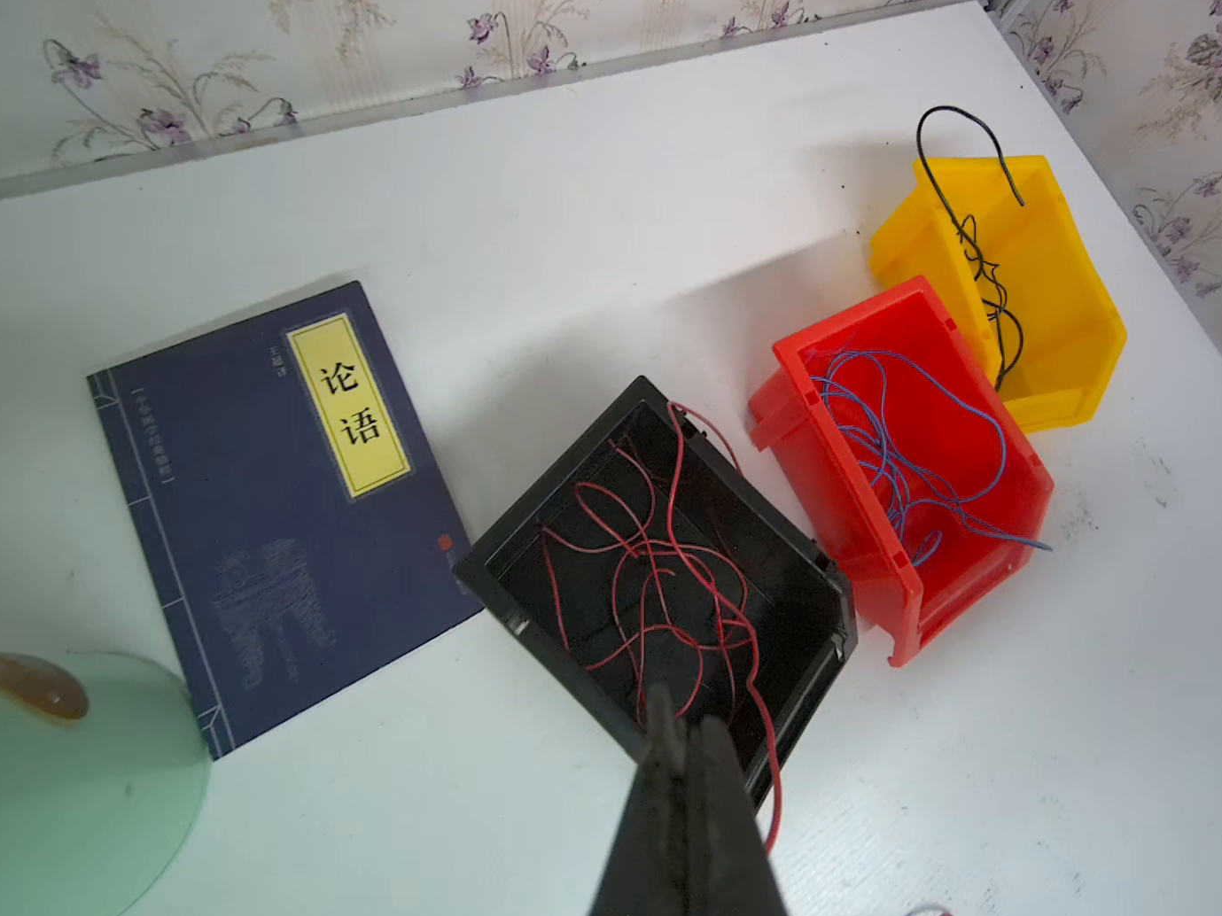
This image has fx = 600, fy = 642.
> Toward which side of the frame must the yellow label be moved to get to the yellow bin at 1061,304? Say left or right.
right
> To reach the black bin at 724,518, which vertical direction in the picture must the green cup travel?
up
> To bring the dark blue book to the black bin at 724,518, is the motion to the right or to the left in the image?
right
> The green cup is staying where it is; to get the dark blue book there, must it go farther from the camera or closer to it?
closer
